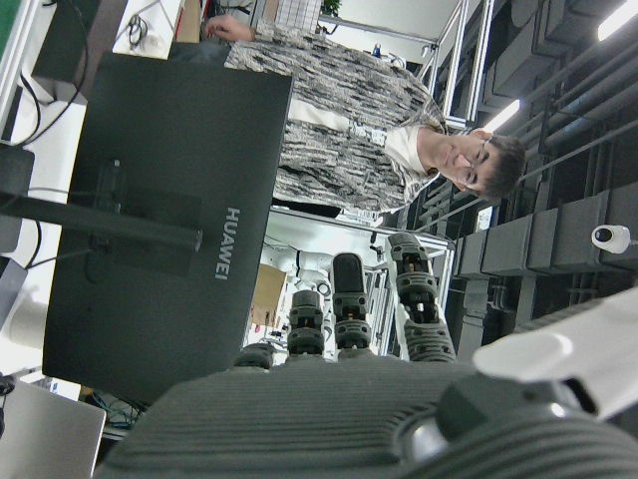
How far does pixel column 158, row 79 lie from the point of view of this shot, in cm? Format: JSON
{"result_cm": 71.9}

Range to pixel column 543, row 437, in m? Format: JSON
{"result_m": 0.083}

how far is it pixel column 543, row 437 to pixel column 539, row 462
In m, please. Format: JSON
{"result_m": 0.004}

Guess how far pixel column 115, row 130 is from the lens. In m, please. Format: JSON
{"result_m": 0.719}

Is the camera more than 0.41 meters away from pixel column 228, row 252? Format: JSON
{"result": true}

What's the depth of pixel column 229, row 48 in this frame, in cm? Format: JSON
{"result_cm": 134.7}

